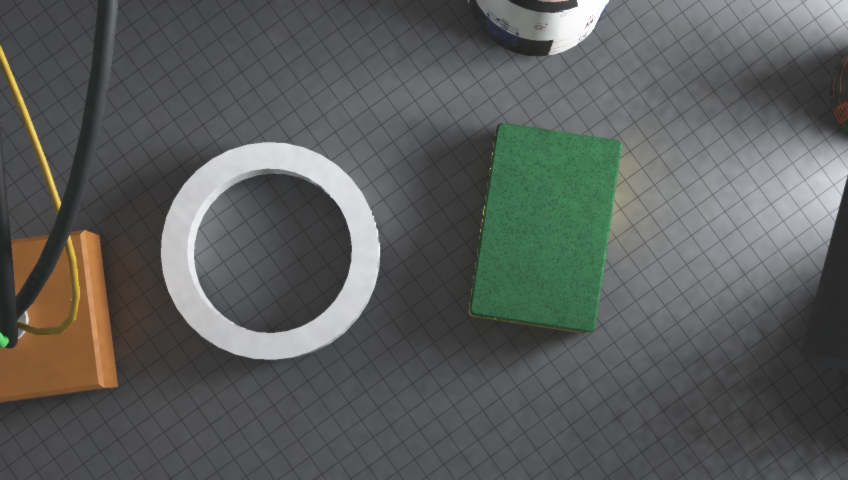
Whats the length of the sponge
Give it in millimeters. Tell me briefly.
close to 89mm
Looking at the sponge, how wide is it in millimeters? Tell me briefly.
Close to 58mm.
Edge to edge, how wide is the roll of tape in millimeters? Tell me briefly.
The roll of tape: about 101mm.
